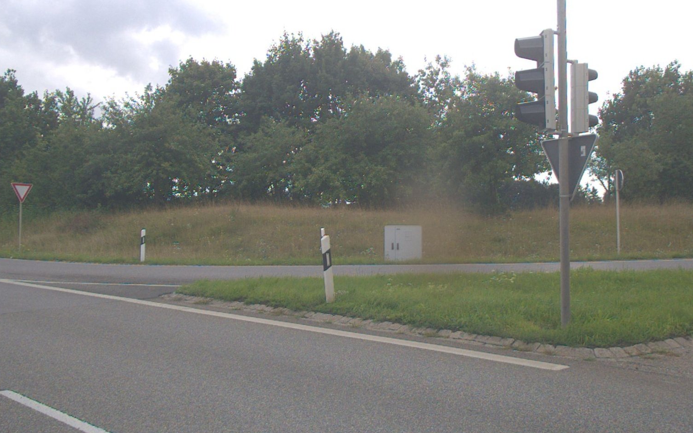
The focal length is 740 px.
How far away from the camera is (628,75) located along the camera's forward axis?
52.7 meters

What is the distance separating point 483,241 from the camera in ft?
89.6

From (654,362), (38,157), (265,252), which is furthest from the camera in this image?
(38,157)

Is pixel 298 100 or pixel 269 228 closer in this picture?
pixel 269 228

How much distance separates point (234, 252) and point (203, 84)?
85.8ft

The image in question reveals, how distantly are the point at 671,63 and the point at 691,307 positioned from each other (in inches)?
1884

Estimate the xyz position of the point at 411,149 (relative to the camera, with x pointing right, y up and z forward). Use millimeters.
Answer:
(3297, 3196, 37230)

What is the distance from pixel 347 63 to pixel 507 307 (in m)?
41.9

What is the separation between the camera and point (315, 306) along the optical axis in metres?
10.9

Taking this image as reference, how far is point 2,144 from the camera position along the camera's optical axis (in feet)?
170

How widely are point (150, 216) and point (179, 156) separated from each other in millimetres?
6573

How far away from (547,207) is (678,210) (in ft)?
18.3

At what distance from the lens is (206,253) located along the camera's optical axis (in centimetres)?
2832

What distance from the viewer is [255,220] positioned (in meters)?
32.6

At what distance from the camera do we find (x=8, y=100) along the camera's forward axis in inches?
1938

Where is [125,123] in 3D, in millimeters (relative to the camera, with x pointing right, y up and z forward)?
(-11495, 4620, 38529)

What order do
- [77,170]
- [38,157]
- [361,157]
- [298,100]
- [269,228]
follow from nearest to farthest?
[269,228] → [361,157] → [77,170] → [38,157] → [298,100]

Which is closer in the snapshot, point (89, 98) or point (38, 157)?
point (38, 157)

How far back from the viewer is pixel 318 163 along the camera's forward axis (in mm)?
38425

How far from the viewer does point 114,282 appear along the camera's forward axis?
16.4 metres

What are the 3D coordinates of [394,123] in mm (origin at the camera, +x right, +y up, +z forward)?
(2414, 4475, 37399)

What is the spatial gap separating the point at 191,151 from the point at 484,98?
695 inches

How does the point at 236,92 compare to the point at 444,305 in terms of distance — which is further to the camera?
the point at 236,92
